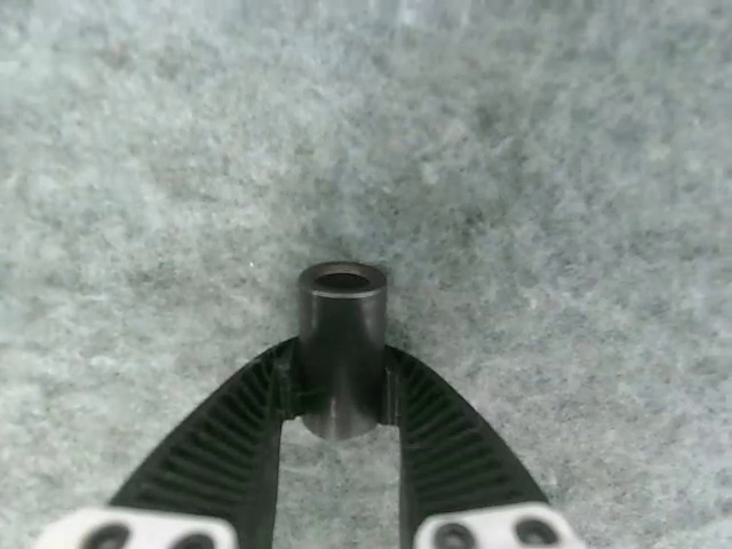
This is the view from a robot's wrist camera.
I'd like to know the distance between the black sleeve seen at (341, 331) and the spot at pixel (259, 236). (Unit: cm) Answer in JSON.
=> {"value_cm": 3.0}
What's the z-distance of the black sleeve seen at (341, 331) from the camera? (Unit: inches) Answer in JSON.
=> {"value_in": 4.0}
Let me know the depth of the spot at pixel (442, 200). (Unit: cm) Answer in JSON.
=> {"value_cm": 11.0}
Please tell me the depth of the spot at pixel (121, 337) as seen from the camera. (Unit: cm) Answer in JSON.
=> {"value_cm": 12.3}
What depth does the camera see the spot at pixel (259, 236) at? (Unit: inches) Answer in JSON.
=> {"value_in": 4.5}
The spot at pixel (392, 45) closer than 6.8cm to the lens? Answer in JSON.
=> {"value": false}
